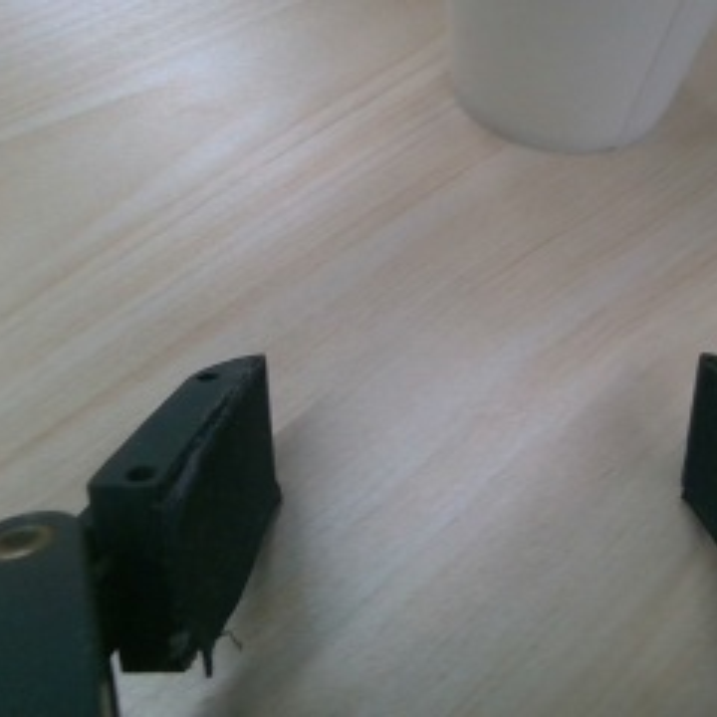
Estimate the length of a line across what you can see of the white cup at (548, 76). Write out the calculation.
Physical span ~ 4.9 cm
Edge pixels: (455, 76), (685, 76)
Span in pixels = 685 - 455 = 230 px
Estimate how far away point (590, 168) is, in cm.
14.3
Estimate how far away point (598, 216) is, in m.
0.135
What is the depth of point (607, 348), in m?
0.119
